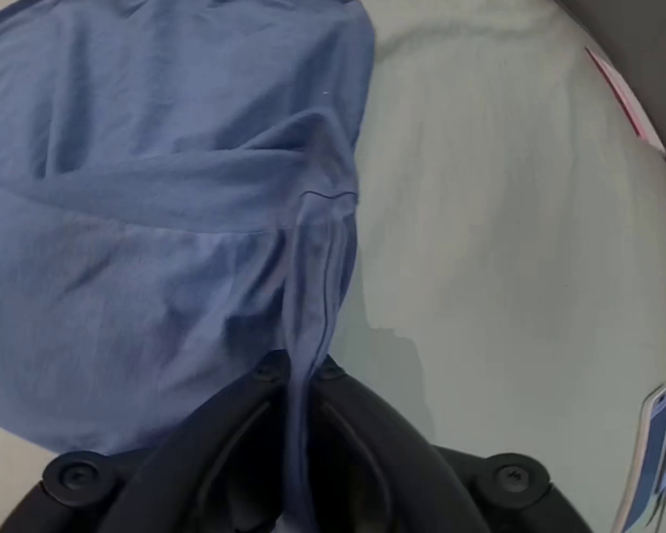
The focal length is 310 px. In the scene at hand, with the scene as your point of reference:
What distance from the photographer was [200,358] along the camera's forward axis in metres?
0.11

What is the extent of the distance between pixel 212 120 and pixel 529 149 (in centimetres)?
21.4

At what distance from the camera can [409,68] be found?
179 mm

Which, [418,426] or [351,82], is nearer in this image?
[418,426]

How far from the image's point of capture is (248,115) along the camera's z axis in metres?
0.14

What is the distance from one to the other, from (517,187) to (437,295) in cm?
9.8

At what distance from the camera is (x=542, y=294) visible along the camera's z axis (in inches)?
6.09

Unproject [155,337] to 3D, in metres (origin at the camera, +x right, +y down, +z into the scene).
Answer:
(-0.070, 0.031, 0.108)

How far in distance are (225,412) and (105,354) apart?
73mm

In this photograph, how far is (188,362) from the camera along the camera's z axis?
10.9 centimetres

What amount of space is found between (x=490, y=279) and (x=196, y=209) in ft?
0.48

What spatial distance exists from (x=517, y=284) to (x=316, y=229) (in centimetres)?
11.5

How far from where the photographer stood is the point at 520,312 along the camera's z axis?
0.485 feet

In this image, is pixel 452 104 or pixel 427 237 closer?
pixel 427 237

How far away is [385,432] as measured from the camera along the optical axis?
0.07 meters

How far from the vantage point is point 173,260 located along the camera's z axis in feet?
0.38

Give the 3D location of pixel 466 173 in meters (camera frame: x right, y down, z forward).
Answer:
(0.079, -0.051, 0.163)

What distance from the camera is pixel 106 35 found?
0.13 m

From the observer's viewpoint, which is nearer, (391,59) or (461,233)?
(461,233)

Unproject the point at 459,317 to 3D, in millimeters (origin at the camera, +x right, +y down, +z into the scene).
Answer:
(60, 25, 139)

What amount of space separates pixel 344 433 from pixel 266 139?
124 millimetres
